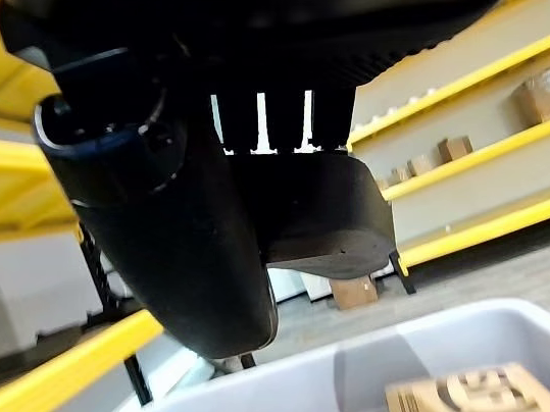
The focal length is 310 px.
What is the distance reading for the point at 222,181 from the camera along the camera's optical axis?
66 millimetres

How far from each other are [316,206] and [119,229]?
55 millimetres

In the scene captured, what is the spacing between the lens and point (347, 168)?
0.11 m

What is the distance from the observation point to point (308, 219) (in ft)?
0.30

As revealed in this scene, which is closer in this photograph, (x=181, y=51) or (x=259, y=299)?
(x=181, y=51)

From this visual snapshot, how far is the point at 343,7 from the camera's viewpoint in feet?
0.16

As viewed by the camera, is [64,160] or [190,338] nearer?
[64,160]

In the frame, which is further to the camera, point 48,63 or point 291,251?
point 291,251

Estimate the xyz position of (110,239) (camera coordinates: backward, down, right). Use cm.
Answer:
(-6.5, 0.7, -3.6)

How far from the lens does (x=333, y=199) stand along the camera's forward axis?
0.319 feet

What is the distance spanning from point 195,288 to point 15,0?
0.208 ft

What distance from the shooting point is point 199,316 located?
0.08 metres

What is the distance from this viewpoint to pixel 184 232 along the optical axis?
6.6 centimetres

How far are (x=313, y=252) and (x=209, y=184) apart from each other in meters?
0.04

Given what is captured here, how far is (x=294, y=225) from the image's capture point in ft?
0.29

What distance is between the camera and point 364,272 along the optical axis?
14.6 centimetres

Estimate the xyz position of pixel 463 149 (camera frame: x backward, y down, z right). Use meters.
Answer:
(-1.602, -0.285, 0.943)

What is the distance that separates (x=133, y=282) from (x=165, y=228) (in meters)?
0.02

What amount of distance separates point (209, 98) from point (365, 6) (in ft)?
0.11

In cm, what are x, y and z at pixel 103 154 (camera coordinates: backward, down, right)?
(-5.4, -0.9, -3.1)
